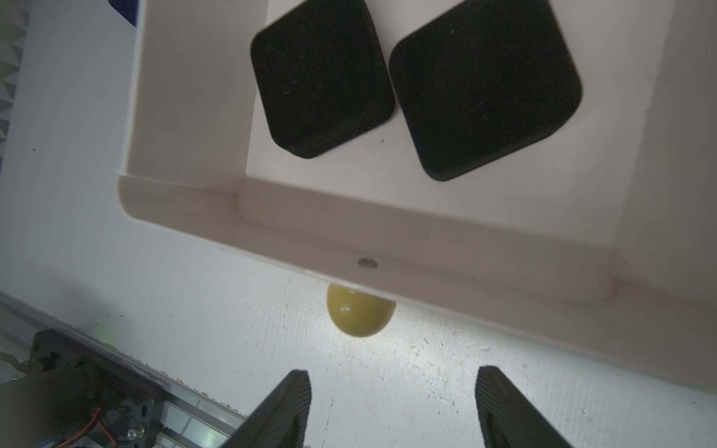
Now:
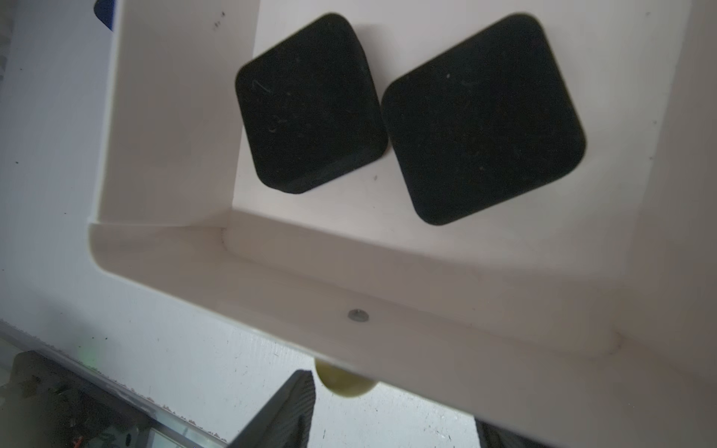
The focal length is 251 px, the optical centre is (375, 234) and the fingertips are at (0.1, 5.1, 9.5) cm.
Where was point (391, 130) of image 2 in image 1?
[398, 86]
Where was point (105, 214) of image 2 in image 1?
[133, 167]
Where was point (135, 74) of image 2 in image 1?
[160, 47]
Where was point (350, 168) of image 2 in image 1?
[359, 130]
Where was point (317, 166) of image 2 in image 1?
[329, 125]
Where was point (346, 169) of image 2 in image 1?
[355, 131]
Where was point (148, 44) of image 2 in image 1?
[171, 20]
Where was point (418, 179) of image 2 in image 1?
[423, 130]
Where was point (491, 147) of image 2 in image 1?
[492, 97]
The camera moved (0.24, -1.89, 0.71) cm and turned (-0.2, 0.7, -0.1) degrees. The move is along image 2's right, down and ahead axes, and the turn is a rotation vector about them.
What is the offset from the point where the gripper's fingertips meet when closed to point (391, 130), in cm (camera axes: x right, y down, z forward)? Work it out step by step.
Same point in image 1: (398, 86)
Lens distortion: small, but non-square pixels can throw off triangulation
Estimated depth ≈ 10.5 cm
Right of the camera ≈ 0.7 cm
Down from the camera ≈ -4.1 cm
Offset = (right, down, depth) − fingertips = (0.7, -4.1, 10.5) − (0.1, 5.1, 9.5) = (0.6, -9.2, 1.0) cm
Is that point where the fingertips would close? no
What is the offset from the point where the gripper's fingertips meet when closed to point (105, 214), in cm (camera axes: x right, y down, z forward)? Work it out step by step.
Same point in image 1: (133, 167)
Lens distortion: small, but non-square pixels can throw off triangulation
Estimated depth ≈ 9.7 cm
Right of the camera = (x − centre x) × depth ÷ focal length = (105 − 375) × 9.7 ÷ 251 = -10.4 cm
Down from the camera = (y − centre y) × depth ÷ focal length = (214 − 234) × 9.7 ÷ 251 = -0.8 cm
Offset = (right, down, depth) − fingertips = (-10.4, -0.8, 9.7) − (0.1, 5.1, 9.5) = (-10.5, -5.9, 0.2) cm
Is that point where the fingertips would close? no
